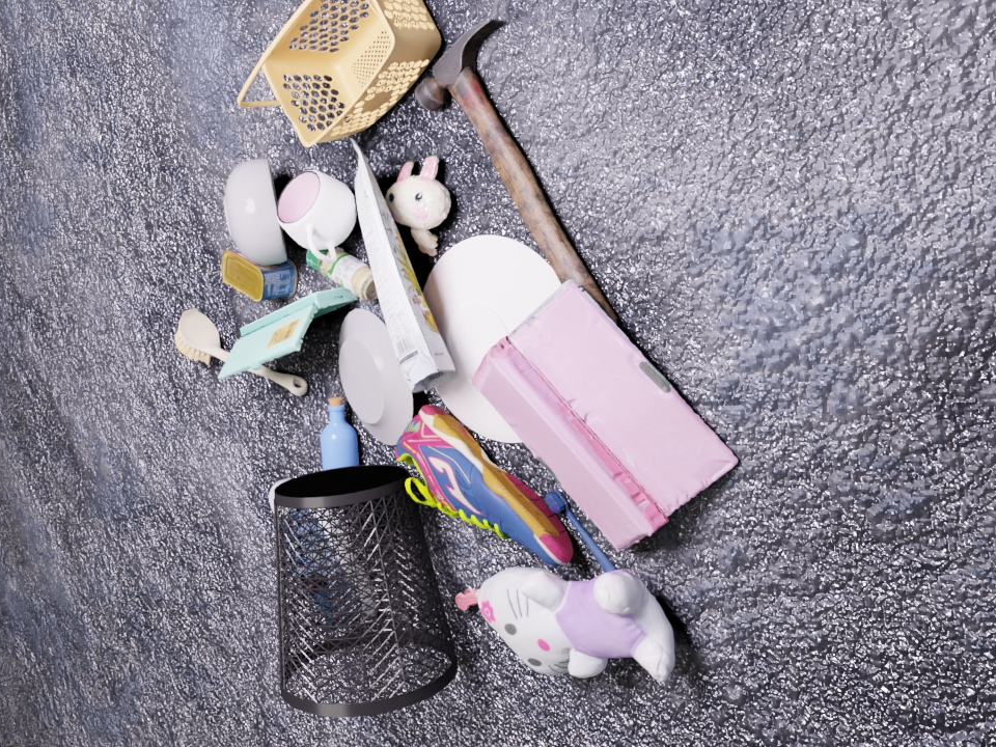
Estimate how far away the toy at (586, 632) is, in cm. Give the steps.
Edges: (483, 617), (671, 626)
Real size ≈ 19.2 cm
Apparent size = √((671 - 483)² + (626 - 617)²) = 188 px
Focal length ≈ 950 px
Depth = focal length · real size / apparent size = 950 · 19.2 / 188 = 97.0 cm
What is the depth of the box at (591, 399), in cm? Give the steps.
Edges: (519, 324), (681, 507)
Real size ≈ 23.4 cm
Apparent size = √((681 - 519)² + (507 - 324)²) = 244 px
Depth = focal length · real size / apparent size = 950 · 23.4 / 244 = 91.1 cm
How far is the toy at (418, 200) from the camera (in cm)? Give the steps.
Edges: (407, 161), (437, 256)
Real size ≈ 11.0 cm
Apparent size = √((437 - 407)² + (256 - 161)²) = 100 px
Depth = focal length · real size / apparent size = 950 · 11.0 / 100 = 104.5 cm
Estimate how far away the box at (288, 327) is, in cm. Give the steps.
Edges: (223, 364), (358, 298)
Real size ≈ 19.1 cm
Apparent size = √((358 - 223)² + (364 - 298)²) = 150 px
Depth = focal length · real size / apparent size = 950 · 19.1 / 150 = 121.0 cm
